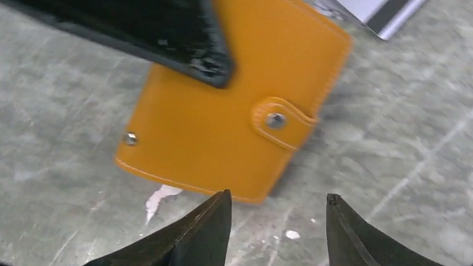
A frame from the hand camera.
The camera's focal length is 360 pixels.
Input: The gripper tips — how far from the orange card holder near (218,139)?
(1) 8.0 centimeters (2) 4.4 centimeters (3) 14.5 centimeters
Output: (2)
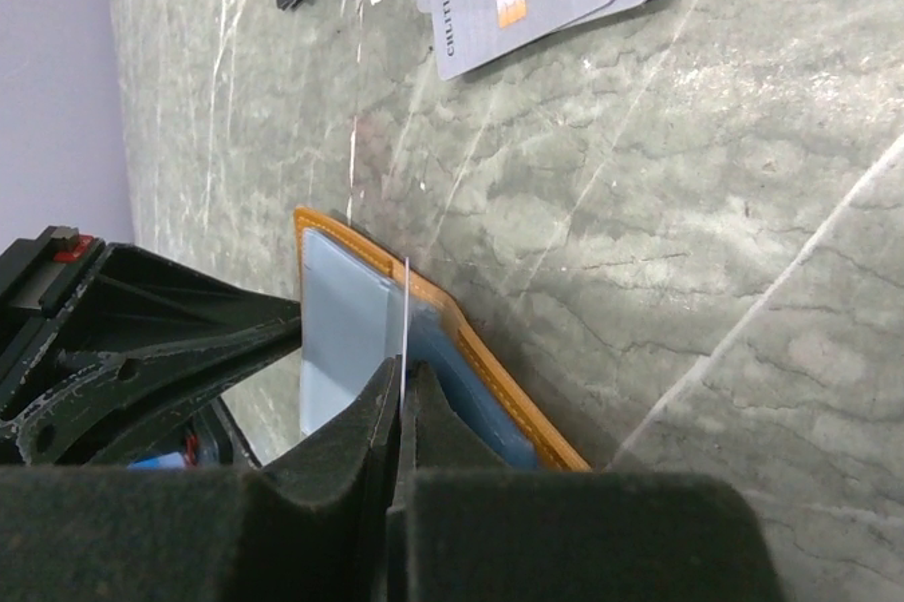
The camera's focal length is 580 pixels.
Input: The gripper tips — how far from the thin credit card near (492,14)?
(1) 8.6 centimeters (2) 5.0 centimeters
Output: (1)
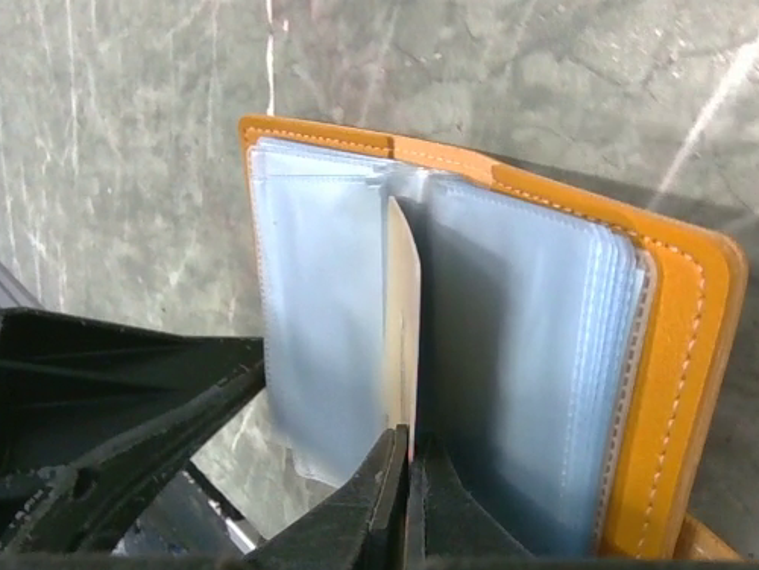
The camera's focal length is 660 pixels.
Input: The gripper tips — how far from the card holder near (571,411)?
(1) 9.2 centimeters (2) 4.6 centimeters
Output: (2)
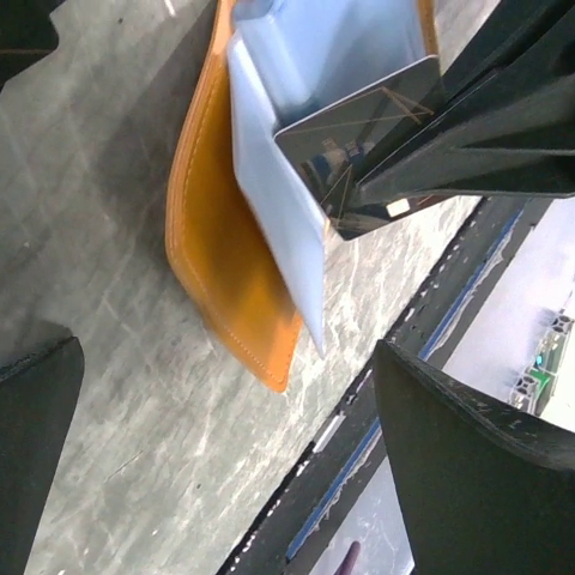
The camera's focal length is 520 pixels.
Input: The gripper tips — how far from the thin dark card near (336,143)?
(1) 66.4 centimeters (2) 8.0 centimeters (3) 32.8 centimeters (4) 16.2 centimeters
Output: (2)
